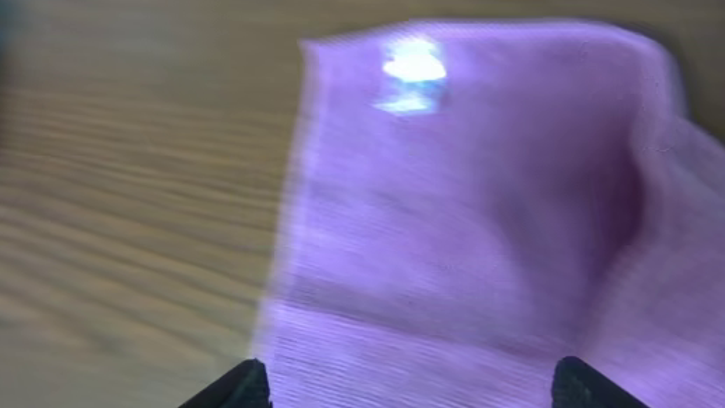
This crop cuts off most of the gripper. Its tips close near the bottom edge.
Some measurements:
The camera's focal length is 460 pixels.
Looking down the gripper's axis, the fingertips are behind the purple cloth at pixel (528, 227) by 10 cm.
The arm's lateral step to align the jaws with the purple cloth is 5 cm right.
